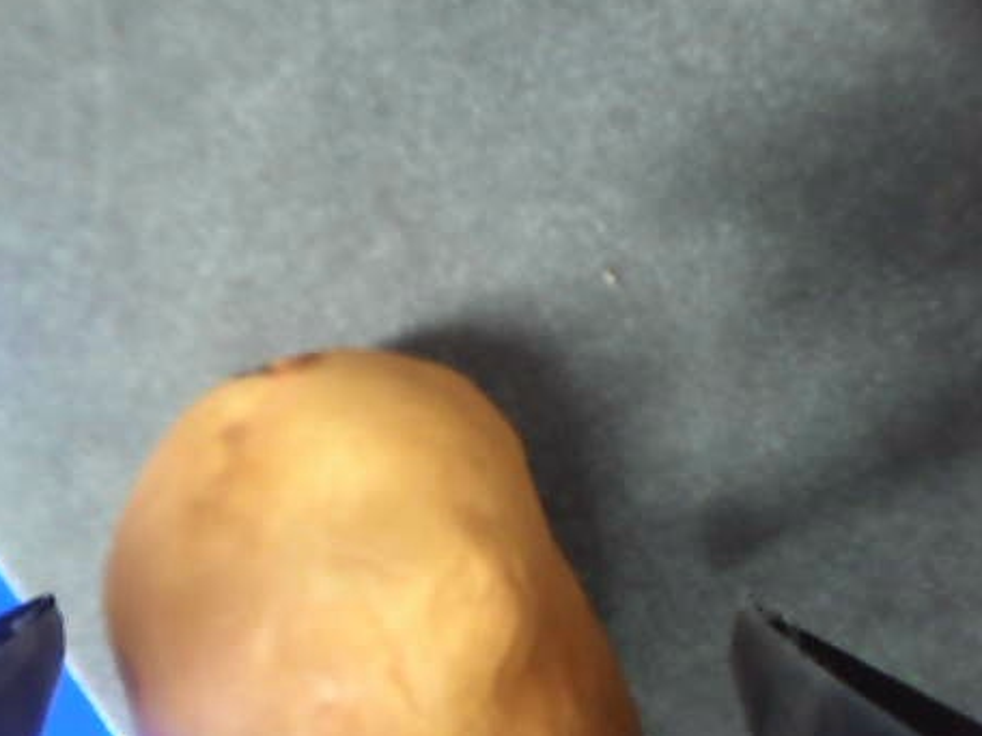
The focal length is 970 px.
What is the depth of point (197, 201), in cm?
14.5
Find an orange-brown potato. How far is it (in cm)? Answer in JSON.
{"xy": [380, 687], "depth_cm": 8.9}
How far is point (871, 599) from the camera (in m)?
0.148
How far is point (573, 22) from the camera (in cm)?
13.7
